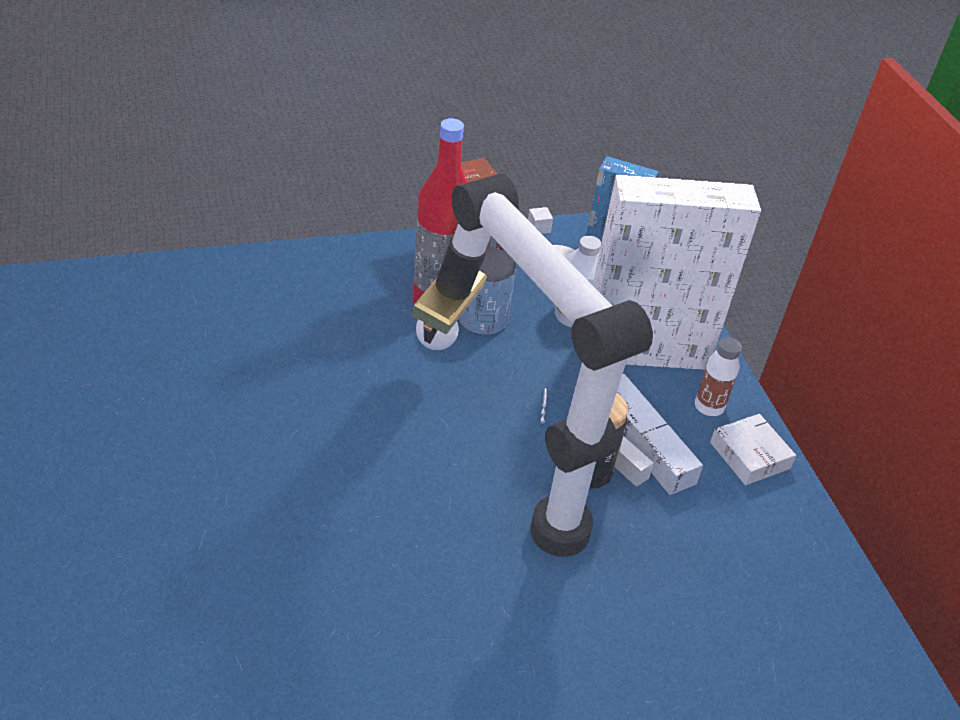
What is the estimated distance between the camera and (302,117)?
11.677ft

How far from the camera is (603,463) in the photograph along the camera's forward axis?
1.34 meters

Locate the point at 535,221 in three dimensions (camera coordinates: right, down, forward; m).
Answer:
(0.089, -0.222, 1.736)

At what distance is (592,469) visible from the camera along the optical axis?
122.3 centimetres

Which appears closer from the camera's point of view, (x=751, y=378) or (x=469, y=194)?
(x=469, y=194)

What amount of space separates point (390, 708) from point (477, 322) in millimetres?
594

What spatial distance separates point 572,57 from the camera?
158.07 inches

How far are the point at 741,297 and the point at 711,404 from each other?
1.69 m

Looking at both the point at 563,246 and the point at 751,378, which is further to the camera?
the point at 563,246

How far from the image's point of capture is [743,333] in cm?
298.1

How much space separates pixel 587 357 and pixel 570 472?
0.609 ft

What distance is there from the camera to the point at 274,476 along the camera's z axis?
1.35 metres

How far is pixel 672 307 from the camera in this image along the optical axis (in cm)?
147.9

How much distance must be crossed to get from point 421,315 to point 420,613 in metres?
0.37

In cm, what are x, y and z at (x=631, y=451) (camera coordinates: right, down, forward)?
(19.5, 11.8, 139.3)

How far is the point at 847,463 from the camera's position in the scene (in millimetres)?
1998

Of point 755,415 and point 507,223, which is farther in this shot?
point 755,415
